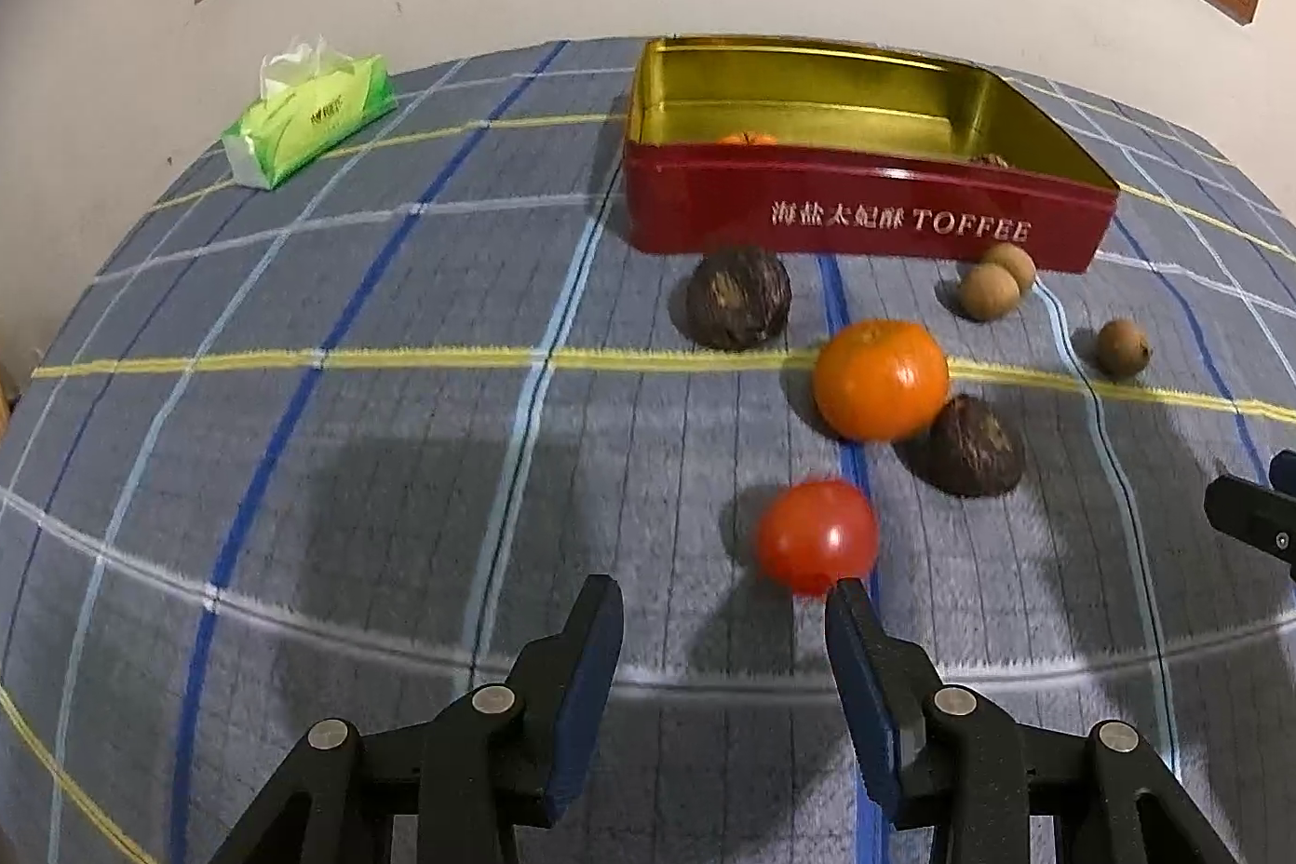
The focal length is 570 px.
To reach the green tissue pack, which vertical direction in the picture must the wrinkled dark fruit at (735, 289) travel?
Answer: Up
If the camera stays put, does the green tissue pack need to go right or left to end up horizontally centred?
Answer: Right
To bring the green tissue pack to the wrinkled dark fruit at (735, 289), should the robot move it toward the left or the right side of the image?
Answer: Right
Which way, closer to the camera or farther from it, must the wrinkled dark fruit at (735, 289) be carried to arrive at the green tissue pack?
Answer: Farther
What horizontal direction, left or right, takes the green tissue pack to the red tomato at (818, 533) in this picture?
Answer: Right
